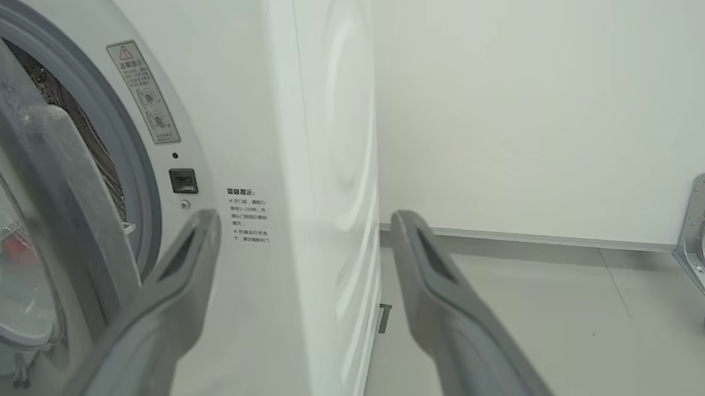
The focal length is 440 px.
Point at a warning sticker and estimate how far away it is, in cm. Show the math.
Position in the image: (146, 92)
Opposite edges: (120, 43), (171, 143)
Size in pixels = √((171 − 120)² + (143 − 43)²) = 112 px
True size ≈ 7.7 cm
Distance = focal length × true size ÷ size in pixels = 440 × 7.7 ÷ 112 = 30.2 cm
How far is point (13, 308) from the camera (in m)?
0.457
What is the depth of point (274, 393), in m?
0.405
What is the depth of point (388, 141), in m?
0.855
